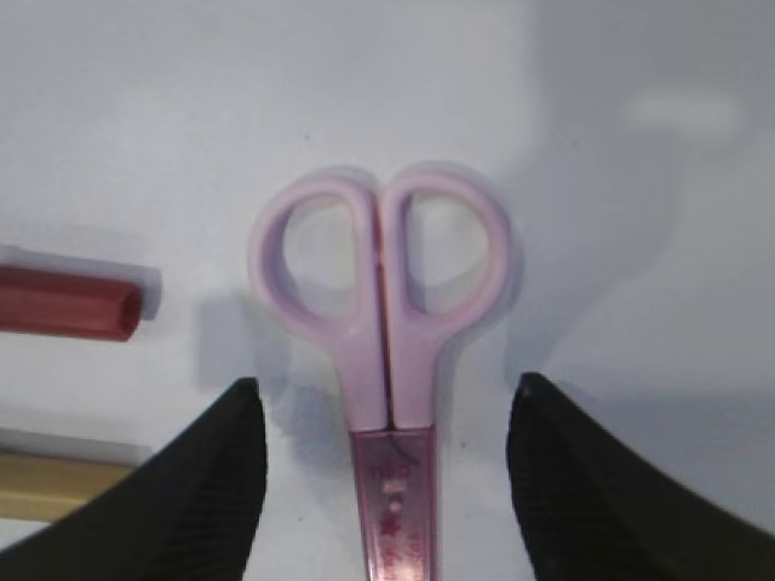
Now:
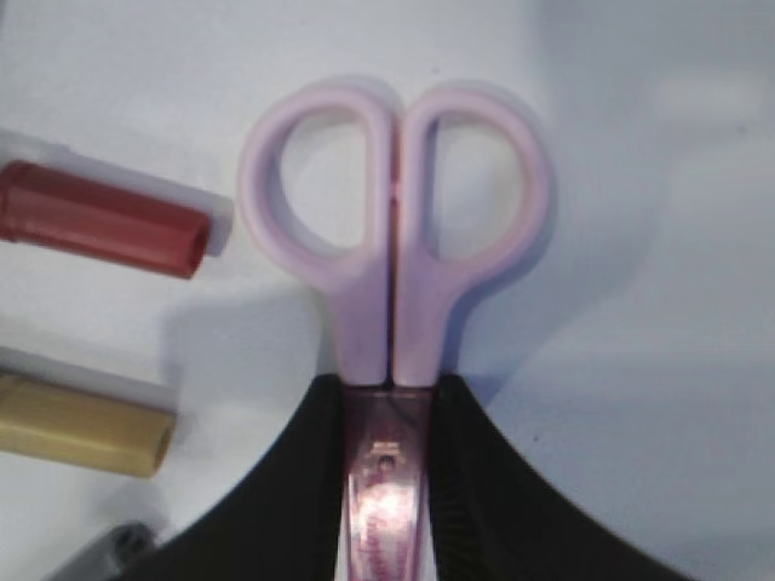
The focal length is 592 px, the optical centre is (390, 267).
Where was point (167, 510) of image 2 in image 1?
hidden
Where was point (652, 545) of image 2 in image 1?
hidden
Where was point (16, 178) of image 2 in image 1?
out of view
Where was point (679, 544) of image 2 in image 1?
hidden
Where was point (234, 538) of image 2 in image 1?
on the gripper
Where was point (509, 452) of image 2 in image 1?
on the gripper
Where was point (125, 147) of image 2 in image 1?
[64, 239]
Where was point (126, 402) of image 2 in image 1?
[94, 462]
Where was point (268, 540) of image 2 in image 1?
on the gripper
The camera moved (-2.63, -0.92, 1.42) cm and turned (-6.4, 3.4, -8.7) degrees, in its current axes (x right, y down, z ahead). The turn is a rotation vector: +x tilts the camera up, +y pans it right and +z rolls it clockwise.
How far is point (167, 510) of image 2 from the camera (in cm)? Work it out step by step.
Match in image 1: hidden, so can't triangulate
Depth ≈ 12.8 cm
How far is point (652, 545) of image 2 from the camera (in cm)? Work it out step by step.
Match in image 1: hidden, so can't triangulate
Depth ≈ 13.1 cm
